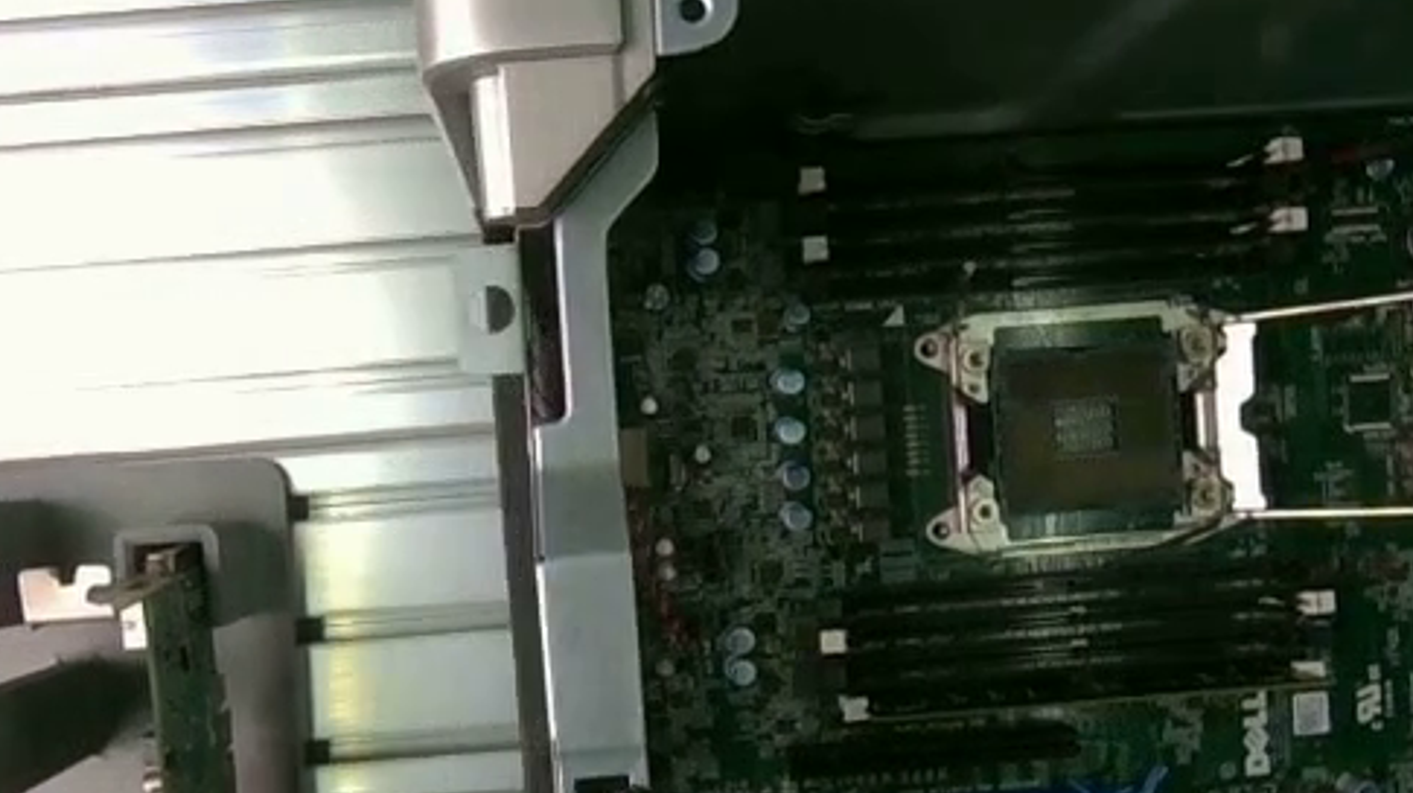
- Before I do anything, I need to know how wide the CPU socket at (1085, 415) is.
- 8.0 centimeters.
